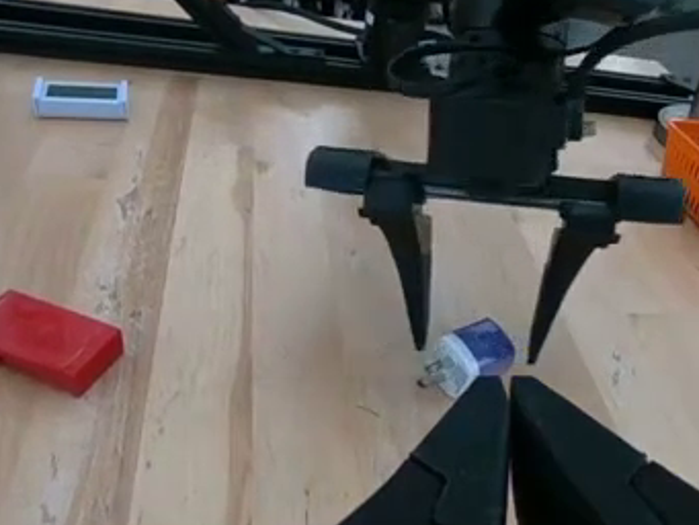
Input: Can you tell how far pixel <3, 337> is from the camera? A rough figure will do.
Output: ~13 in
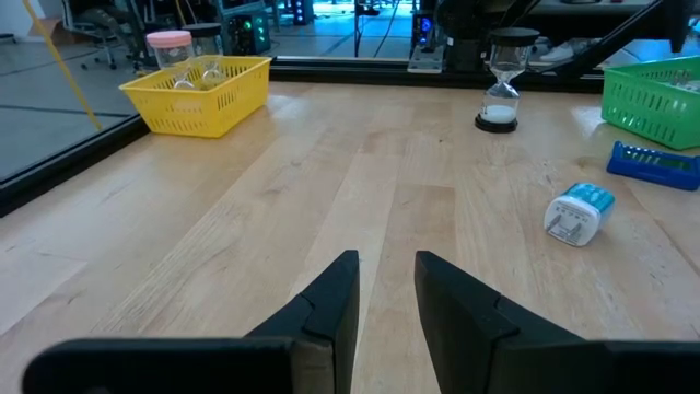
Input: Can you tell how far pixel <608, 205> is from the camera? A rough figure will do.
Output: ~9 in
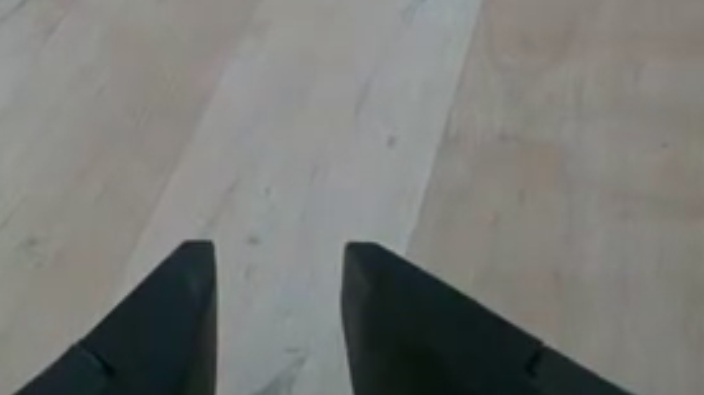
Input: Can you tell how far pixel <366, 330> is from the camera? A rough figure will do.
Output: ~4 in
